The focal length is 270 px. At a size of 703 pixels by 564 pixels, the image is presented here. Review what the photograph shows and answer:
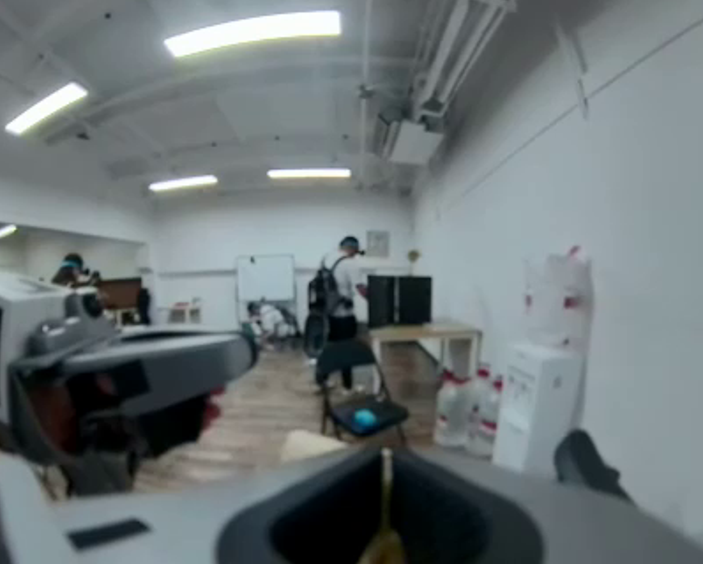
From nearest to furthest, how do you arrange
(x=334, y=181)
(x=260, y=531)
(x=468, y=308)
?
1. (x=260, y=531)
2. (x=468, y=308)
3. (x=334, y=181)

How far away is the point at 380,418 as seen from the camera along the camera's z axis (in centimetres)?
139.5

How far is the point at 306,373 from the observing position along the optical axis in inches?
134.97

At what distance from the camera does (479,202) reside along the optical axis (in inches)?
92.08

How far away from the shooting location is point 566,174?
3.809ft

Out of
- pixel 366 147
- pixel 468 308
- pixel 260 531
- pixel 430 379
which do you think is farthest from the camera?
pixel 366 147

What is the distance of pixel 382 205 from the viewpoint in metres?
5.545

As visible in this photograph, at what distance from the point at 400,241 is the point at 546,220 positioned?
4.235m

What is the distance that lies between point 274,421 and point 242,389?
0.897 metres

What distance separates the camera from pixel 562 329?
1.031 metres

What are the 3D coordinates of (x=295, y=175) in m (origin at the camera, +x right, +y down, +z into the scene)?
(-1.102, -2.069, 5.098)

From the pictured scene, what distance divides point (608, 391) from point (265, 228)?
19.015ft

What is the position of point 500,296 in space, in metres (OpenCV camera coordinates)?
(1.195, 0.095, 1.923)

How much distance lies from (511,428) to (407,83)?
3.373 metres

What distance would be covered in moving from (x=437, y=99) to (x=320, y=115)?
6.308ft

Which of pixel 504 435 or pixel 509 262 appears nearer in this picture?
pixel 504 435

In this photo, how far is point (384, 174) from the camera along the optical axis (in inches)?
193.12

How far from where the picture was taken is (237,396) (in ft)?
8.753

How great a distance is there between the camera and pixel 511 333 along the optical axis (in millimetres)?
1728

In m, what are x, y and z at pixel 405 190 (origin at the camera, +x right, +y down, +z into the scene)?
(1.118, -1.988, 5.520)

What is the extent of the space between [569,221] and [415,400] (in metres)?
2.079

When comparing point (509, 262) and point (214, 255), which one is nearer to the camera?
point (509, 262)

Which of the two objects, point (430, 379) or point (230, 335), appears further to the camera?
point (430, 379)
